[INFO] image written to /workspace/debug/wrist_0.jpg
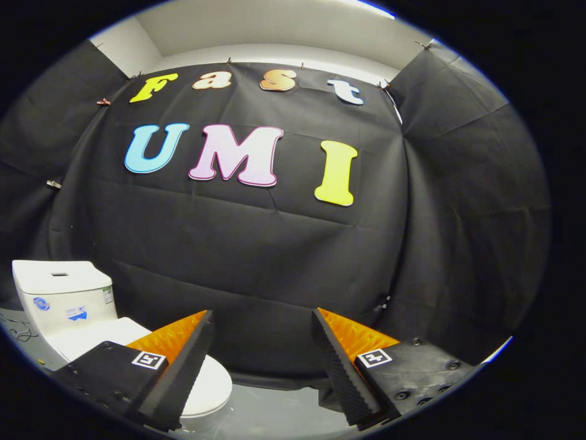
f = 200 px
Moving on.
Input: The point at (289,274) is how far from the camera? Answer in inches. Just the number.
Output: 27.3
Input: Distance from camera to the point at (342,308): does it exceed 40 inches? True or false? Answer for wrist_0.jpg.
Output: False.
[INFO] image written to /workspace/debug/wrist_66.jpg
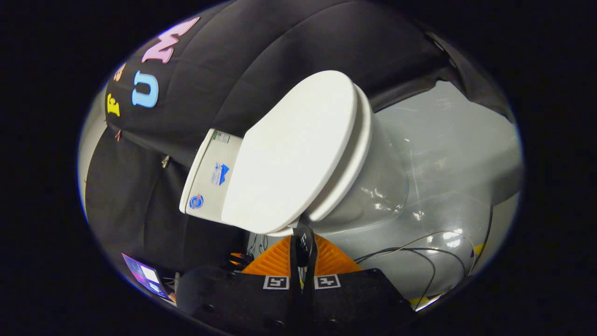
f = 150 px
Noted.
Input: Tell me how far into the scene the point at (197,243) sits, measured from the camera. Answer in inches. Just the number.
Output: 35.3
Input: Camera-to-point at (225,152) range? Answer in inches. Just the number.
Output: 19.9
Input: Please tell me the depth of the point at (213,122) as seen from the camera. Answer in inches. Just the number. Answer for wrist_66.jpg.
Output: 28.1
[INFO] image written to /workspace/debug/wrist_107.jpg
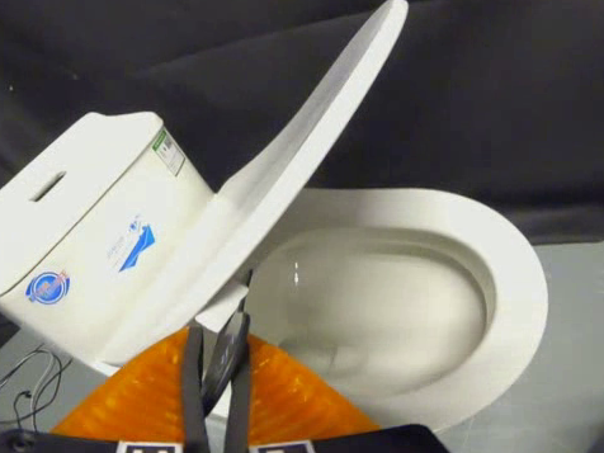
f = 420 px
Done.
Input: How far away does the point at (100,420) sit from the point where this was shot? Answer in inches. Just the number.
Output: 3.2
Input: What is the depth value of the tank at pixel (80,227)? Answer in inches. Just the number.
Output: 16.9
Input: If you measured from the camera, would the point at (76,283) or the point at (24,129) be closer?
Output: point at (76,283)
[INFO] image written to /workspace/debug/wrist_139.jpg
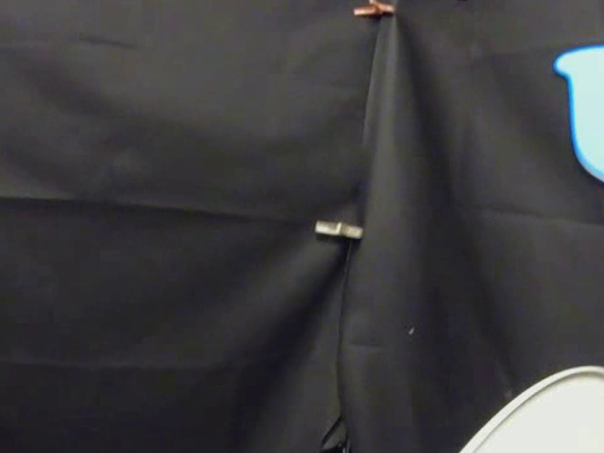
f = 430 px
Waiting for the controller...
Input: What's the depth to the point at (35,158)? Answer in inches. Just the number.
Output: 27.6
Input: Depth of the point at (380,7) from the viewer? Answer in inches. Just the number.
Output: 45.2
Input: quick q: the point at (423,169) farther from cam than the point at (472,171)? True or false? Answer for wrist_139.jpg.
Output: True.
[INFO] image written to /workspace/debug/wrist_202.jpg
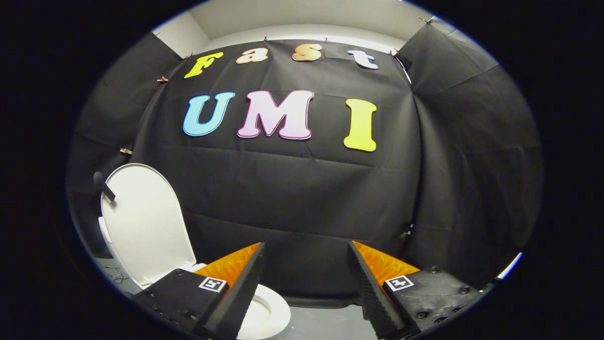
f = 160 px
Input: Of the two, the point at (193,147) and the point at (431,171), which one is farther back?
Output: point at (193,147)
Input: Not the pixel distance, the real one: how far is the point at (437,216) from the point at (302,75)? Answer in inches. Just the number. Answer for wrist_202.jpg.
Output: 43.5
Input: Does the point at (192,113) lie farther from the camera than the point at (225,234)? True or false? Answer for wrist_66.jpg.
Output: False.
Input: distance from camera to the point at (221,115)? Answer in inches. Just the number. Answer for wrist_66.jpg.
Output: 26.1
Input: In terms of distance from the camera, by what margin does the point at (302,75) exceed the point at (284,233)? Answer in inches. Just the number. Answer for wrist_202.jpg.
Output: 6.1
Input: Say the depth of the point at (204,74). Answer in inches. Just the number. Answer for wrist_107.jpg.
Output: 27.6
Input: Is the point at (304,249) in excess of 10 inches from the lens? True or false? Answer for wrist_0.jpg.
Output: True.
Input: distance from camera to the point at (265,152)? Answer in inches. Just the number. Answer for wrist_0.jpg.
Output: 30.3
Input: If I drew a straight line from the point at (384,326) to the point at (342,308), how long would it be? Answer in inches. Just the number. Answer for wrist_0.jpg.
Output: 9.8
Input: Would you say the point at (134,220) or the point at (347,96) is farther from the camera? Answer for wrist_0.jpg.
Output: point at (347,96)
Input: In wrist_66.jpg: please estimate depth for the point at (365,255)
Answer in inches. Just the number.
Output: 14.7
